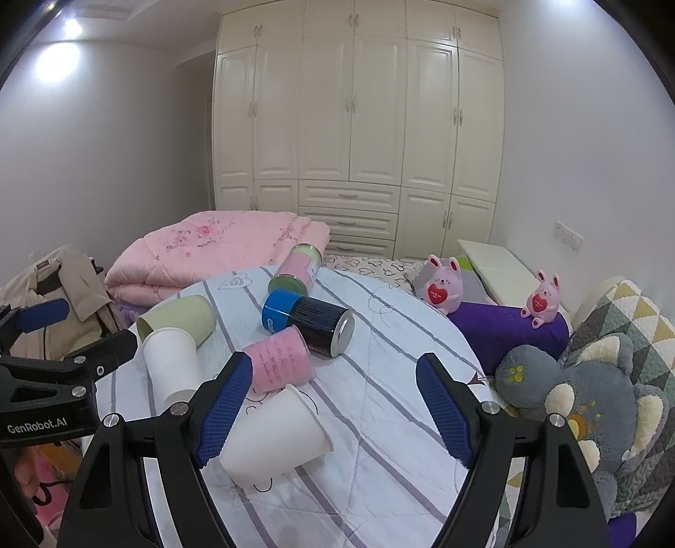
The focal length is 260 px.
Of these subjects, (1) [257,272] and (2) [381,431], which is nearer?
(2) [381,431]

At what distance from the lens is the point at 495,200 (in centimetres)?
167.1

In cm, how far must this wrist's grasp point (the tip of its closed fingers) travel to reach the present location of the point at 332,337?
17.1

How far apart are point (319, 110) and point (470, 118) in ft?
3.714

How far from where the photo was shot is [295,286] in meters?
0.382

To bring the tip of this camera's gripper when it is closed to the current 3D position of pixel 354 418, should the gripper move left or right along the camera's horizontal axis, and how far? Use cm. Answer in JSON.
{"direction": "right", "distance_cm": 2.1}

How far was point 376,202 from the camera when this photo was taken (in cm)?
189.6

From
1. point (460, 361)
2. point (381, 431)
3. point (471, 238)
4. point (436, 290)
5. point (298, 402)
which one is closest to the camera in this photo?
point (298, 402)

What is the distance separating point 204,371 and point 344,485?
216mm

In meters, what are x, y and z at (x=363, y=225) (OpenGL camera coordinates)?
(0.242, 0.496, -2.001)

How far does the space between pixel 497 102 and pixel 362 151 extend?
118.7 cm

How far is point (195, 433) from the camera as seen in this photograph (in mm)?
63

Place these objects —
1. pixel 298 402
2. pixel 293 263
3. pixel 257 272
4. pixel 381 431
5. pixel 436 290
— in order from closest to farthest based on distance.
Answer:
pixel 298 402
pixel 381 431
pixel 293 263
pixel 257 272
pixel 436 290

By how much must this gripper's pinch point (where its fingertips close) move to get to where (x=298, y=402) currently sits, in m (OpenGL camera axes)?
(-0.028, -0.053, -0.060)

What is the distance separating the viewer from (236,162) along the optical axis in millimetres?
1905

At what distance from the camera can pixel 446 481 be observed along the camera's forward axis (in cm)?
17.4

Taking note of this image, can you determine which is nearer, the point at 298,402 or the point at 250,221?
the point at 298,402

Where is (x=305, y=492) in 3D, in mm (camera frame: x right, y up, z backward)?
(-24, -176, -172)

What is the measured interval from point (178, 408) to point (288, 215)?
5.256 feet

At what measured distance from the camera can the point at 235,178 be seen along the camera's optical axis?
6.493 ft

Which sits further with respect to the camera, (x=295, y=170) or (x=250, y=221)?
(x=295, y=170)

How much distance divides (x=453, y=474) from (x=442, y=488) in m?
0.019

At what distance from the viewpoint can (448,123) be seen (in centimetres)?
147.8

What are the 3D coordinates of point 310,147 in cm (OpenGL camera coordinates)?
(-17.0, 106.6, -176.4)

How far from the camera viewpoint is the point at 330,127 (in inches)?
65.52

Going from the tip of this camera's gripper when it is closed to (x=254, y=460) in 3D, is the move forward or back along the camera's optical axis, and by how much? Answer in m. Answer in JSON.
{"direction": "forward", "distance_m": 0.030}

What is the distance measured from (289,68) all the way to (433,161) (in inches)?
52.08
